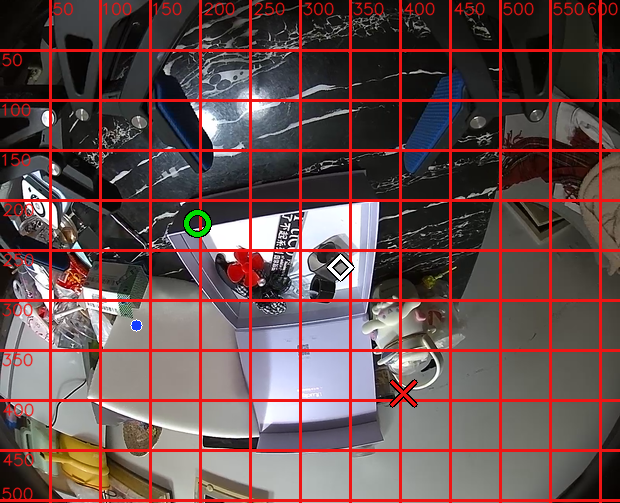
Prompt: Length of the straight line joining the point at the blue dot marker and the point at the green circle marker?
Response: 8.6in.

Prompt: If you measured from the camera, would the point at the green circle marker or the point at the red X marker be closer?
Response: The point at the green circle marker.

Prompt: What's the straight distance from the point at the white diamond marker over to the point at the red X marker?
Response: 16.3in.

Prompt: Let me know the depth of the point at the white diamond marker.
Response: 12.6in.

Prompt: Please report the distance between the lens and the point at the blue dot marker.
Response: 10.9in.

